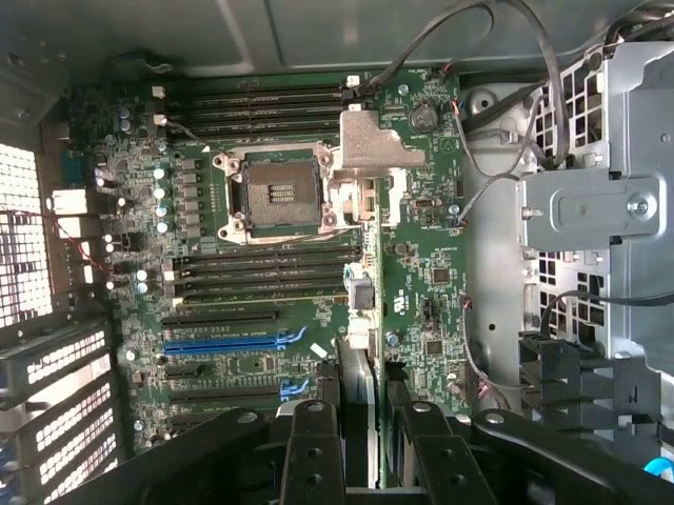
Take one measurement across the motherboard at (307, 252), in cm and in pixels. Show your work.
Actual size ~ 28.5 cm
Edge pixels: (97, 270), (463, 239)
Size in the image = sqrt((463 - 97)**2 + (270 - 239)**2) = 367 px
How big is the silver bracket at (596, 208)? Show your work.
Actual size ~ 8.6 cm
Edge pixels: (519, 211), (658, 207)
Size in the image = sqrt((658 - 519)**2 + (211 - 207)**2) = 139 px
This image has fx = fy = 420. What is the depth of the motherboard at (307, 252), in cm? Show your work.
Distance from the camera = focal length * actual size / size in the image = 420 * 28.5 / 367 = 32.6 cm
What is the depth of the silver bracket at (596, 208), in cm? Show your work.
Distance from the camera = focal length * actual size / size in the image = 420 * 8.6 / 139 = 26.0 cm
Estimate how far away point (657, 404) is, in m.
0.26
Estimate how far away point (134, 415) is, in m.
0.33
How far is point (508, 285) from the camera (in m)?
0.35
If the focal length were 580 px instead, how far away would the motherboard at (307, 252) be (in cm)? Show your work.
Distance from the camera = focal length * actual size / size in the image = 580 * 28.5 / 367 = 45.0 cm
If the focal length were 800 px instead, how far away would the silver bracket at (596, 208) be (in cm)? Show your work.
Distance from the camera = focal length * actual size / size in the image = 800 * 8.6 / 139 = 49.5 cm
